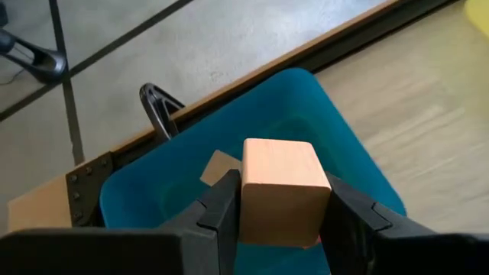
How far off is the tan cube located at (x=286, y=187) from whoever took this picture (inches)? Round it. I'd say 3 inches.
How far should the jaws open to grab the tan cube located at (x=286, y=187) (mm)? I'd put it at 29 millimetres.
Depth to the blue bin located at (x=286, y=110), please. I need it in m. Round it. Estimated at 0.22 metres.
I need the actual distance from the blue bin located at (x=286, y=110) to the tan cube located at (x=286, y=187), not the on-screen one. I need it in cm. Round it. approx 15 centimetres
